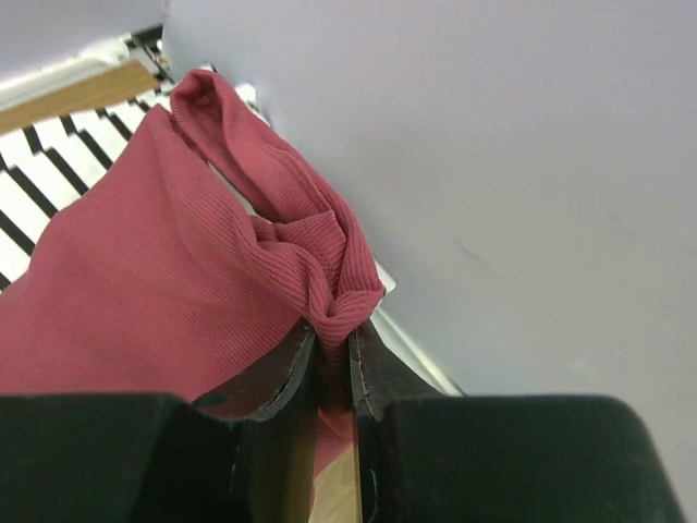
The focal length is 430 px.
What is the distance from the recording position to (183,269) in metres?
0.163

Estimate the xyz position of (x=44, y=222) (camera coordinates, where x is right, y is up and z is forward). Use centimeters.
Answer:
(-15.6, 2.1, 21.7)

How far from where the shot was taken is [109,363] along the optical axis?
0.170m

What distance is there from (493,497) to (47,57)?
0.333 meters

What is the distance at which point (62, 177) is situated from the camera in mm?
225

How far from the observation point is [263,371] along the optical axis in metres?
0.091

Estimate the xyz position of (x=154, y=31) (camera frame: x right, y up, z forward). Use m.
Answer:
(-0.140, 0.167, 0.304)

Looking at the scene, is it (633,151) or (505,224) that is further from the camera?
(505,224)

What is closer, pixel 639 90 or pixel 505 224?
pixel 639 90

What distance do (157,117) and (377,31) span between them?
0.349 ft

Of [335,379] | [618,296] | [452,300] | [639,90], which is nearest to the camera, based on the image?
[335,379]

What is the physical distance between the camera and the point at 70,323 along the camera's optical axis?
0.557 feet

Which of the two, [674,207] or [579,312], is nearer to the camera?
[674,207]

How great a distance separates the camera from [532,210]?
204mm

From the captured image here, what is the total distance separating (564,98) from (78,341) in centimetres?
21.2

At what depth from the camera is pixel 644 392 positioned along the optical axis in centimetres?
22.6

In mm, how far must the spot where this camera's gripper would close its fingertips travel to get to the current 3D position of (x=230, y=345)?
44

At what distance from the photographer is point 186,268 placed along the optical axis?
0.163 m

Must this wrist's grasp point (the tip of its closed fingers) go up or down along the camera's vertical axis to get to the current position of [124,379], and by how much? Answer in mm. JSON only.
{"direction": "down", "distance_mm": 27}

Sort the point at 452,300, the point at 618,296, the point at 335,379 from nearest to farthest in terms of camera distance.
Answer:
the point at 335,379
the point at 618,296
the point at 452,300

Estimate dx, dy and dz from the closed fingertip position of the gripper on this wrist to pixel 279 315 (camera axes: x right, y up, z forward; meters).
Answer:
(-0.020, 0.001, 0.006)

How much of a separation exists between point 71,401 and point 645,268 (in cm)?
21.2

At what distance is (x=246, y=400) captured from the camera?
0.073 m

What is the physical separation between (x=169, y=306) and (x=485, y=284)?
0.567 feet

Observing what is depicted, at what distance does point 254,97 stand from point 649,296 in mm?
257

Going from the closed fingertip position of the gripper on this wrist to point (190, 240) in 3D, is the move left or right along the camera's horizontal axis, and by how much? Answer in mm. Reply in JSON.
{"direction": "left", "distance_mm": 54}

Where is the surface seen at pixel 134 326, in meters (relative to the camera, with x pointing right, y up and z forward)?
(-0.085, -0.024, 0.169)
